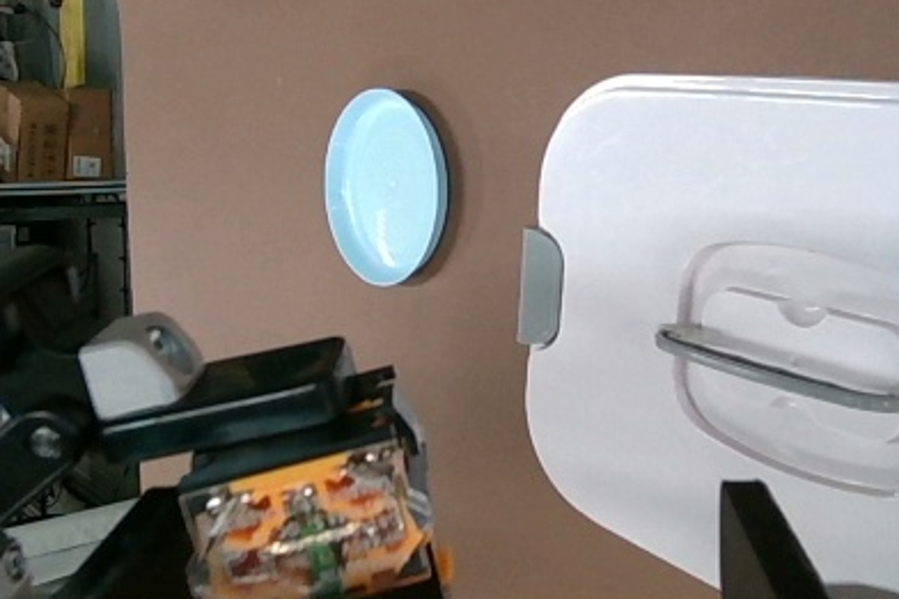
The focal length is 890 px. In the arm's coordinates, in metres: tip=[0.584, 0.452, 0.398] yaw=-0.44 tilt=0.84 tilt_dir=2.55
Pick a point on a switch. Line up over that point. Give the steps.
Switch: pixel (310, 533)
Where the gripper would land: (458, 499)
Gap right in the image ≈ -0.002 m
Gap up in the image ≈ 0.002 m
Image right, in the arm's axes = (cos(yaw), sin(yaw)) = (cos(-0.44), sin(-0.44)) = (0.905, -0.426)
Image up, in the arm's axes = (-sin(yaw), cos(yaw)) = (0.426, 0.905)
Move = gap right × image right + gap up × image up = -0.002 × (0.905, -0.426) + 0.002 × (0.426, 0.905) = (-0.001, 0.003) m
Goal = tip + move = (0.584, 0.452) + (-0.001, 0.003) = (0.583, 0.455) m
Distance to move = √((-0.001)² + 0.003²) = 0.003 m
Lined up already (within 0.02 m)? 0.003 < 0.02, so yes
